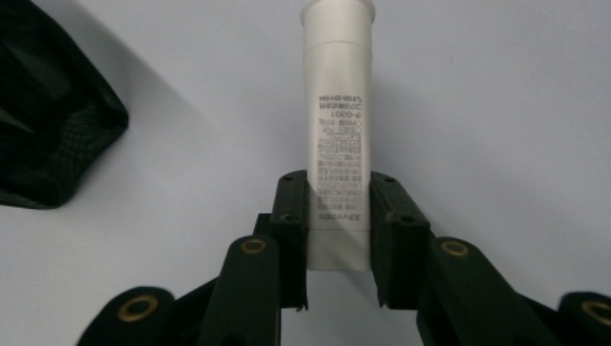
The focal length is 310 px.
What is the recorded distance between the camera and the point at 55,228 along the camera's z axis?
13.9cm

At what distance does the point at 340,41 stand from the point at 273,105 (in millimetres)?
69

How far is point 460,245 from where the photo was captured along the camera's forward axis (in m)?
0.068

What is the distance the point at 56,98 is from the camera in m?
0.116

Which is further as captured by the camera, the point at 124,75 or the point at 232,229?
the point at 124,75

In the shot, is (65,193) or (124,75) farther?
(124,75)

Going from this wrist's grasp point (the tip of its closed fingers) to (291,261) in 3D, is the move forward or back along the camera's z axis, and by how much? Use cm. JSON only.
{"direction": "back", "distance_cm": 4.0}

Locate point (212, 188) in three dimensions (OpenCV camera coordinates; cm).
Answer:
(-4.2, 0.7, 14.1)

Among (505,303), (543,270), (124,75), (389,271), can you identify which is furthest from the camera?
(124,75)

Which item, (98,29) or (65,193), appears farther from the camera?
(98,29)

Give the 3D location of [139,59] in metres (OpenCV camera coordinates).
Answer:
(-0.086, -0.058, 0.161)

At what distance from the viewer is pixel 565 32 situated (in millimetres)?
158

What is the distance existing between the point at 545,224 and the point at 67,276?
8.10 inches

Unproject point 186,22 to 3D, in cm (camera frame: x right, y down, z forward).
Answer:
(-6.3, -8.0, 16.7)

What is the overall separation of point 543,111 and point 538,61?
0.091ft

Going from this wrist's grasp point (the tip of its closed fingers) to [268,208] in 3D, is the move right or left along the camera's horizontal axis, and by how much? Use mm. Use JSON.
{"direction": "left", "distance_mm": 25}

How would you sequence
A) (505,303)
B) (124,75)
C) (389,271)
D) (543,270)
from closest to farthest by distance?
(505,303) < (389,271) < (543,270) < (124,75)

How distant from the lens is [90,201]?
0.142m

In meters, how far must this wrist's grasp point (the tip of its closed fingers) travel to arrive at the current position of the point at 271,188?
0.037

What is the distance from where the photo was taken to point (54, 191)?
0.132 metres

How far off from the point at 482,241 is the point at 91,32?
0.219 m

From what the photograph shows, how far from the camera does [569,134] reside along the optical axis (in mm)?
143

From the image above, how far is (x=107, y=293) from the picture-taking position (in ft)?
0.429

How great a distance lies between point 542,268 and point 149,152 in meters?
0.179

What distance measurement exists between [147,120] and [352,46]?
4.34 inches

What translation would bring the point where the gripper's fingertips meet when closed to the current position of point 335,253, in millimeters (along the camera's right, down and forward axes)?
(0, 16, -24)

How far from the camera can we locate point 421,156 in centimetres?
14.2
